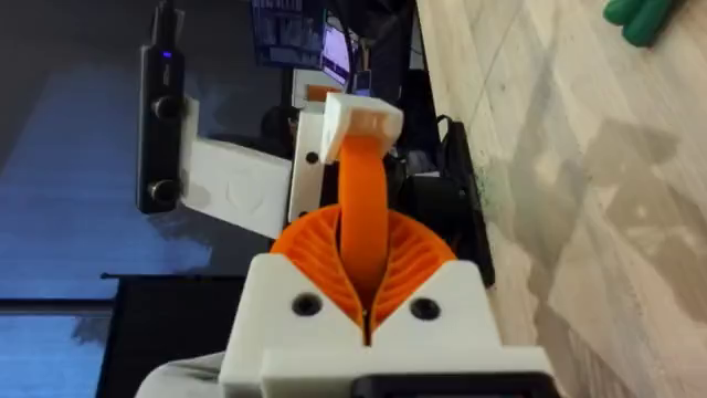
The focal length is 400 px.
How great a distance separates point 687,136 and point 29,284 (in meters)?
2.659

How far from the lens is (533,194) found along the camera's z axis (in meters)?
0.342

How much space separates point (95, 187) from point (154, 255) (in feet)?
1.589

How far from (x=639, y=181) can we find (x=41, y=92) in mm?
2780

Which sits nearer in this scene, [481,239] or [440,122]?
[481,239]

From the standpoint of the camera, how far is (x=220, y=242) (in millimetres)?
2241

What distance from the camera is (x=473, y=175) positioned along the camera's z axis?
45.6 cm

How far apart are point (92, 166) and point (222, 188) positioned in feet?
7.613

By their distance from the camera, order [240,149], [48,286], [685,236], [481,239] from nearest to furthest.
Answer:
[685,236]
[240,149]
[481,239]
[48,286]

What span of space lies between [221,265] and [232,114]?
35.91 inches

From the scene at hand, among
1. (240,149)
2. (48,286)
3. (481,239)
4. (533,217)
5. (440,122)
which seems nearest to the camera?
(240,149)

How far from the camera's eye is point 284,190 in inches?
10.97

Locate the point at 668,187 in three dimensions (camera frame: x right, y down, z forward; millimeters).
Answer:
(168, -3, 219)

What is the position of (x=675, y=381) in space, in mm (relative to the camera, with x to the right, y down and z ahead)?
(165, 98, 209)

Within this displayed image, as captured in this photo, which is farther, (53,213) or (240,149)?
(53,213)

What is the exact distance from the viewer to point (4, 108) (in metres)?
2.149

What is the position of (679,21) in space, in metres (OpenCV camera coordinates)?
(0.173, -0.093, 0.217)

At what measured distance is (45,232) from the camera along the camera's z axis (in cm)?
209.8

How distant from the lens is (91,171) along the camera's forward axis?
2176 mm

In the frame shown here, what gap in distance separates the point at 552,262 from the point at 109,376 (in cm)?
143.7

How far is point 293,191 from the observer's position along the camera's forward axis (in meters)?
0.259

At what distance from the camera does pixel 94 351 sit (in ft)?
6.936
